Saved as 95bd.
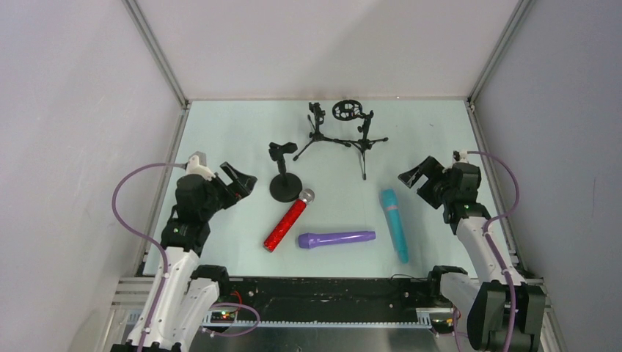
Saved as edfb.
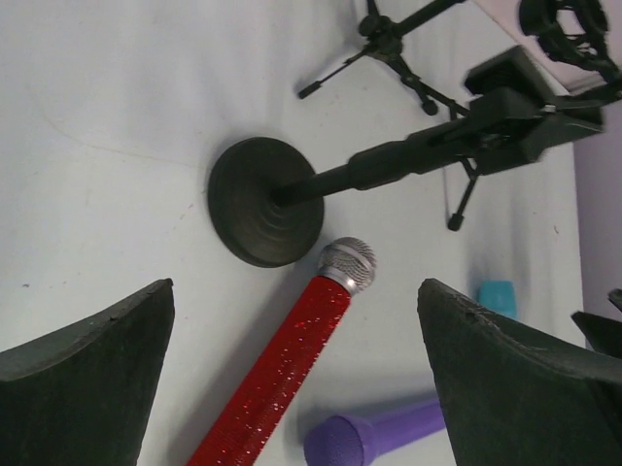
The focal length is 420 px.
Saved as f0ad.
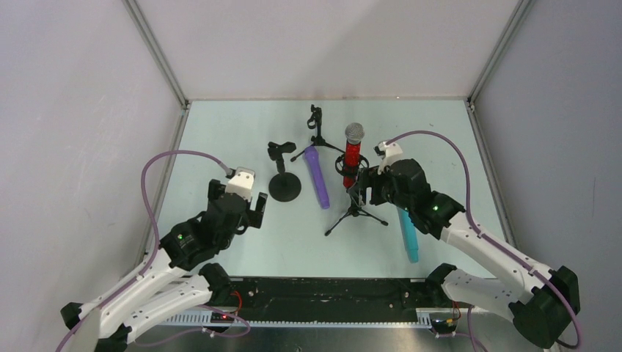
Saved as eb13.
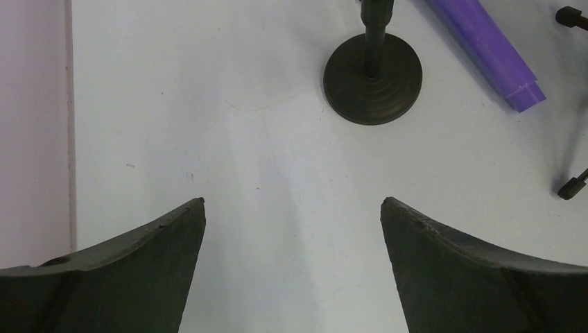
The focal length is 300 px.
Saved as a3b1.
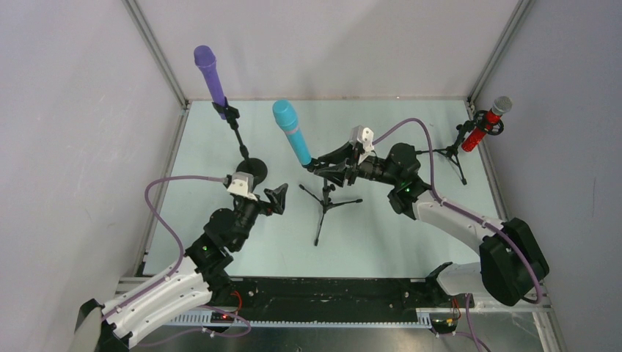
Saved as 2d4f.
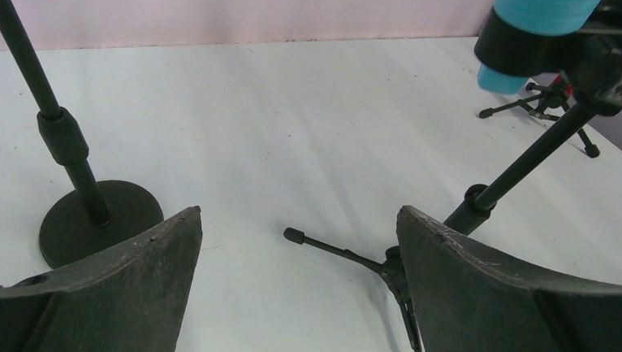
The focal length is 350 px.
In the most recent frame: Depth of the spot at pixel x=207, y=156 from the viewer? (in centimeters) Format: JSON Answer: {"answer_cm": 43.6}
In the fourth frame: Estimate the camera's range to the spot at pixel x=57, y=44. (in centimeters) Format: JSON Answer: {"answer_cm": 49.9}
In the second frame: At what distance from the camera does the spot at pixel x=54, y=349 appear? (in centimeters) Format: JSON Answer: {"answer_cm": 8.3}
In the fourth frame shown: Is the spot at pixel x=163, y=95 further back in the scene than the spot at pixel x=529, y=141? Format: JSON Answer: {"answer": true}
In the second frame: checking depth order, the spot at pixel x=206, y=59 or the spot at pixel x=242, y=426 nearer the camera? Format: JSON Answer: {"answer": "spot at pixel x=242, y=426"}
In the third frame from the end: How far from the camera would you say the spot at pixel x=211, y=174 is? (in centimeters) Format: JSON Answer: {"answer_cm": 36.3}
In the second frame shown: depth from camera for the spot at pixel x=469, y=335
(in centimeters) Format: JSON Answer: {"answer_cm": 10.4}
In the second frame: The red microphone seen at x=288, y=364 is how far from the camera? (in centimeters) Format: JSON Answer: {"answer_cm": 31.0}
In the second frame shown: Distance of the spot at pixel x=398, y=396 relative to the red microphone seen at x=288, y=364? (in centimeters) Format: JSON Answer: {"answer_cm": 17.6}
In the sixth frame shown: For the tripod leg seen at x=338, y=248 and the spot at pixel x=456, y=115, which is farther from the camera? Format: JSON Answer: {"answer": "spot at pixel x=456, y=115"}
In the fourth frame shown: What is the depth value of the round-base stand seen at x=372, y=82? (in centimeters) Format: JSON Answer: {"answer_cm": 32.6}
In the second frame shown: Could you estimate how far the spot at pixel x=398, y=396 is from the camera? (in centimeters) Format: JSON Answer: {"answer_cm": 43.2}
